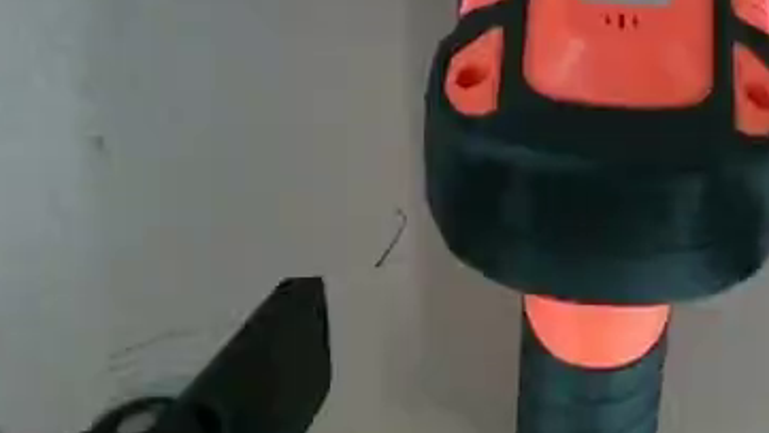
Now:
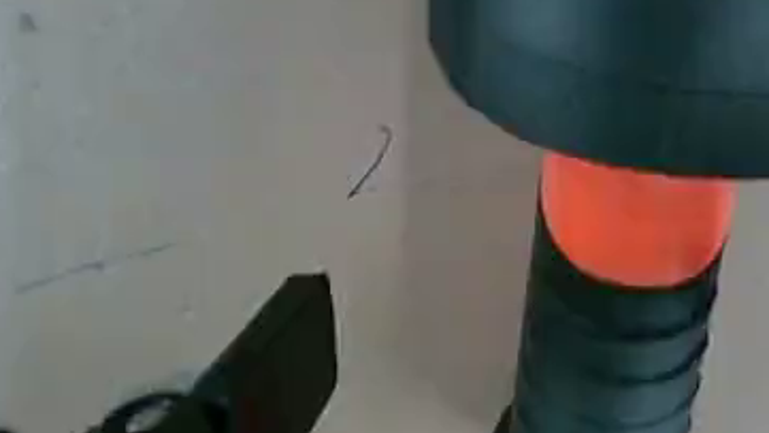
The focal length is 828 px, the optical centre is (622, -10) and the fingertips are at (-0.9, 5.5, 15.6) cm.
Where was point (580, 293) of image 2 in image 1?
[556, 376]
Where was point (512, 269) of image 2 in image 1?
[511, 333]
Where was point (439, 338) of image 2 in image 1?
[455, 378]
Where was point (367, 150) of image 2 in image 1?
[386, 229]
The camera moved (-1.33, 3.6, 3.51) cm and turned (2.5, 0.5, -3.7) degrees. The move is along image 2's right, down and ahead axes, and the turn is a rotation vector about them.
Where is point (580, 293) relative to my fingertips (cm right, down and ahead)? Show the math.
Same point in image 1: (556, 376)
Lens distortion: small
Without the rotation = (556, 376) rotated by (-2.5, -0.5, 3.7) degrees = (521, 416)
Disparity in y = 416 - 293 = 123 px
Pixels from centre = 416 - (-10) = 426 px
Depth = (focal length * move down - pixels from centre * move ahead) / disparity = (828 * 3.6 - 426 * 3.51) / 123 = (2980.8 - 1495.26) / 123 = 1485.54 / 123 = 12.1 cm
Right of the camera = (x - centre x) * depth / focal length = (580 - 622) * 12.1 / 828 = -0.6 cm
Down from the camera = (y - centre y) * depth / focal length = (293 - (-10)) * 12.1 / 828 = 4.4 cm
Offset = (right, down, depth) - fingertips = (-0.6, 4.4, 12.1) - (-0.9, 5.5, 15.6) = (0.3, -1.1, -3.5) cm
Would the fingertips close on that exact spot? maybe
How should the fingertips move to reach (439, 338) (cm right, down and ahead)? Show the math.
Same point in image 1: (455, 378)
Lens distortion: small
Without the rotation = (455, 378) rotated by (-2.5, -0.5, 3.7) degrees = (417, 412)
Disparity in y = 412 - 338 = 74 px
Pixels from centre = 412 - (-10) = 422 px
Depth = (focal length * move down - pixels from centre * move ahead) / disparity = (828 * 3.6 - 422 * 3.51) / 74 = (2980.8 - 1481.22) / 74 = 1499.58 / 74 = 20.3 cm
Right of the camera = (x - centre x) * depth / focal length = (439 - 622) * 20.3 / 828 = -4.5 cm
Down from the camera = (y - centre y) * depth / focal length = (338 - (-10)) * 20.3 / 828 = 8.5 cm
Offset = (right, down, depth) - fingertips = (-4.5, 8.5, 20.3) - (-0.9, 5.5, 15.6) = (-3.6, 3.0, 4.7) cm
Would the fingertips close on that exact spot? no
